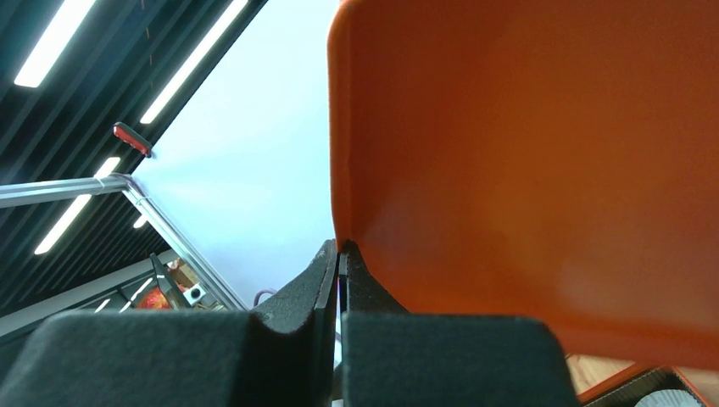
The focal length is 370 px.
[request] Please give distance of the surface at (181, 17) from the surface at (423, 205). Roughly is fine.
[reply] About 8 feet.
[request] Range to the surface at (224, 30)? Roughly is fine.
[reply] About 8 feet.
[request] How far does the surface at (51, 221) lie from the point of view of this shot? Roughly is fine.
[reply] About 9 feet.
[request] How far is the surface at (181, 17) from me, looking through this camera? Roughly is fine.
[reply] About 7 feet.
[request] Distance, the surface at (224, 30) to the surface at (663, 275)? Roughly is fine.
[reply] About 9 feet.
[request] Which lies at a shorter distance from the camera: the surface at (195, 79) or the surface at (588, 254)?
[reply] The surface at (588, 254).
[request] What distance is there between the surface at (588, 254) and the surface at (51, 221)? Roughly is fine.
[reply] About 12 feet.
